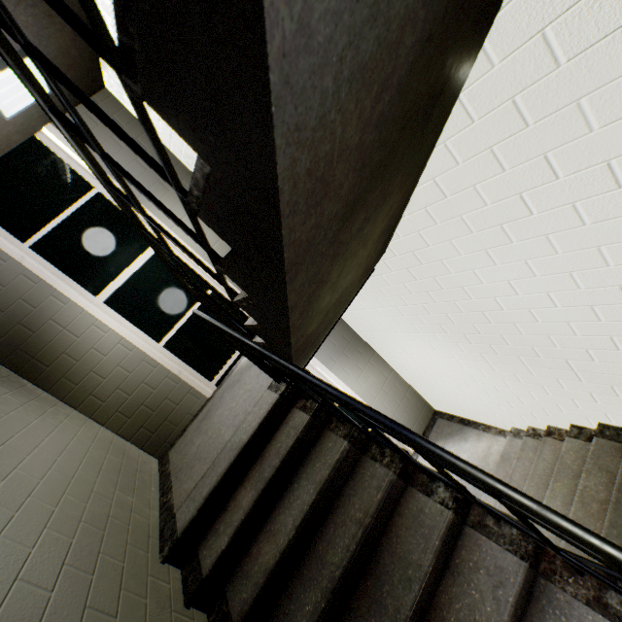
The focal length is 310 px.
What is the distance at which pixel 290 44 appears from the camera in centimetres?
39

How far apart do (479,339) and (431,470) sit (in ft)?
6.38

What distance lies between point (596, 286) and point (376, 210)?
165 cm

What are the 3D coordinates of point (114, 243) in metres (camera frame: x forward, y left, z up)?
(3.82, 2.42, 0.83)

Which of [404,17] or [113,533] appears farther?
[113,533]

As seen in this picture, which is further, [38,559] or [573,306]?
[573,306]

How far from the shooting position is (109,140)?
12.1 feet

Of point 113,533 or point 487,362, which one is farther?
point 487,362

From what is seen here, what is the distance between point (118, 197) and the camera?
1495mm

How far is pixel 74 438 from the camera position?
9.27 ft

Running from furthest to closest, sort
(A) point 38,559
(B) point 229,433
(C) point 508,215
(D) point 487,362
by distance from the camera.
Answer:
(D) point 487,362 → (B) point 229,433 → (C) point 508,215 → (A) point 38,559

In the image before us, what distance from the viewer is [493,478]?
109 centimetres

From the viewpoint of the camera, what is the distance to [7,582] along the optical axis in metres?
1.33

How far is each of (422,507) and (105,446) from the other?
3.01 m

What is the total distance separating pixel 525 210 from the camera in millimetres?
1892

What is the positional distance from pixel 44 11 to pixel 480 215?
12.3ft

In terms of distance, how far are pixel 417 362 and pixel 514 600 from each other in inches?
130

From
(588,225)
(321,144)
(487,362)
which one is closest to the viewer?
(321,144)

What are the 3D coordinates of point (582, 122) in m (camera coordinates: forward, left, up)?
(1.42, -1.24, 0.86)

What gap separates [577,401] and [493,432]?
190 cm

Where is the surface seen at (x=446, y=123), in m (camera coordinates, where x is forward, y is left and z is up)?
(1.77, -0.77, 1.07)

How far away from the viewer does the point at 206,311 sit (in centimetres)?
426

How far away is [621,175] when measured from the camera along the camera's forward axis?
4.88ft
